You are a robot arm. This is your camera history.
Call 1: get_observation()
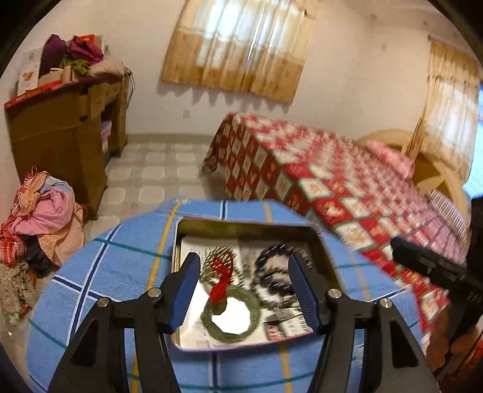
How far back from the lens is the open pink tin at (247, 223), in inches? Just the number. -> 9.6
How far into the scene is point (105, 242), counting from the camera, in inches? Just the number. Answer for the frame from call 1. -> 7.9
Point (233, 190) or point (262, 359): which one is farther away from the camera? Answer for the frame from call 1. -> point (233, 190)
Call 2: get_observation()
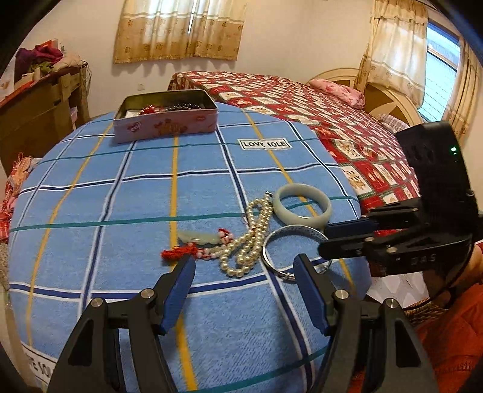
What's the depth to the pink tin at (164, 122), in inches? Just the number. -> 11.1
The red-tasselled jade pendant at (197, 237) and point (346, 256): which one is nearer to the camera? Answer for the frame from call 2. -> point (346, 256)
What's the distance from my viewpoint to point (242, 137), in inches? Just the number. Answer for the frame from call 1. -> 36.2
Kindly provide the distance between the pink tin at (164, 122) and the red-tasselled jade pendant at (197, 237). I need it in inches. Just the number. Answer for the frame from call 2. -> 9.2
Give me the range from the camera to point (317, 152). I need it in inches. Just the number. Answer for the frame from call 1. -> 33.3
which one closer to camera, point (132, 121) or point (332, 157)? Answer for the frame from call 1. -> point (332, 157)
